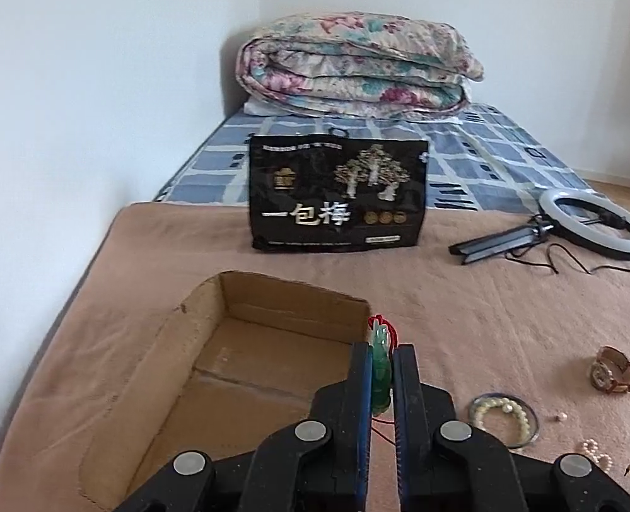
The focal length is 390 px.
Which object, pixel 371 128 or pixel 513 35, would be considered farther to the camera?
pixel 513 35

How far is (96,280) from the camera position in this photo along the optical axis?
457 millimetres

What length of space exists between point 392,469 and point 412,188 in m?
0.350

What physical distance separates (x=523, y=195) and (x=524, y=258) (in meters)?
0.263

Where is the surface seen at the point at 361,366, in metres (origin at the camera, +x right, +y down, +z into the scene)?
(0.012, 0.030, 0.102)

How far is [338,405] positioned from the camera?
0.090 meters

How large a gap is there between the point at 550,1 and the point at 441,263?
5.039ft

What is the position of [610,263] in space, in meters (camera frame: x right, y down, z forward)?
(0.479, 0.012, 0.502)

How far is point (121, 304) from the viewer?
16.90 inches

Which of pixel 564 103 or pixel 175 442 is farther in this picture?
pixel 564 103

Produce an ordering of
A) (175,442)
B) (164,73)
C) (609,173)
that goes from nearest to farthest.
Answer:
(175,442) < (164,73) < (609,173)

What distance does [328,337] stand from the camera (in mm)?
386

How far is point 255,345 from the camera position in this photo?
0.379 meters

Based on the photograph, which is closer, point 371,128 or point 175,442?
point 175,442

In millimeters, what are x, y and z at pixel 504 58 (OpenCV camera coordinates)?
(778, -860, 1363)

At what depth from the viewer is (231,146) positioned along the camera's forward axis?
91.2cm

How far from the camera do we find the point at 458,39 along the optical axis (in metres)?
0.949

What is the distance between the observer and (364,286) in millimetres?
466

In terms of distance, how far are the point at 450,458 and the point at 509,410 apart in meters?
0.302

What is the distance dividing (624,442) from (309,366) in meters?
0.327

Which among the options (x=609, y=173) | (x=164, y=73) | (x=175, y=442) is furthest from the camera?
(x=609, y=173)

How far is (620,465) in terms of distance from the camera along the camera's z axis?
23.7cm

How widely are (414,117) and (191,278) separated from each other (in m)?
0.906
